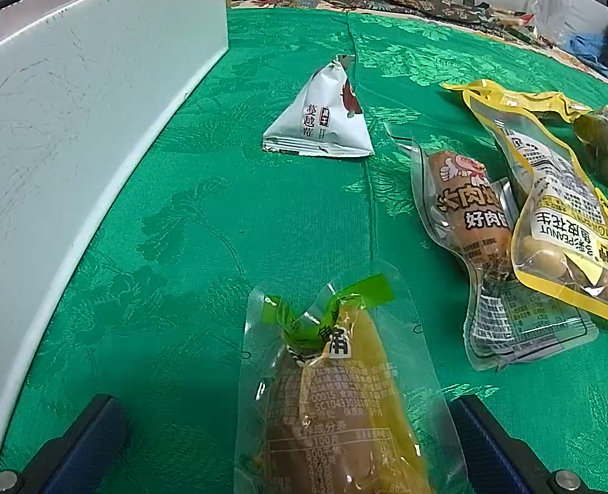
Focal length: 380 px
Measured in 3D, the distance from point (478, 395) to point (305, 395) is seven centimetres.
In this image, the depth of point (305, 395) is roughly nine centimetres.
Point (582, 267) lies at a distance from point (354, 423) of about twelve centimetres.
A straight line from point (472, 380) to point (492, 150) would be sixteen centimetres long.
The distance between the lens and point (494, 326) is twelve centimetres.
Looking through the camera, point (472, 380) is about twelve centimetres away.
